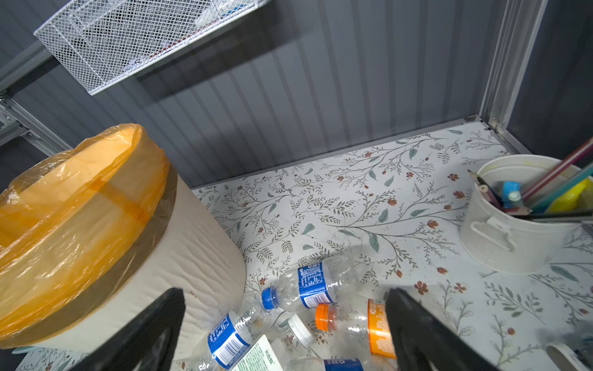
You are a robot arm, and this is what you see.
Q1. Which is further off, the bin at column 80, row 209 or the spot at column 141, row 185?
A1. The spot at column 141, row 185

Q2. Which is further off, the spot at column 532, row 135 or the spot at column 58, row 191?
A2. The spot at column 532, row 135

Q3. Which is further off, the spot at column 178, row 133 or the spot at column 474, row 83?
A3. The spot at column 178, row 133

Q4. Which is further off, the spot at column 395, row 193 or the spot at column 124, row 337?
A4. The spot at column 395, row 193

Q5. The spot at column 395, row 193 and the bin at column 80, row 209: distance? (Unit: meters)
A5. 0.464 m

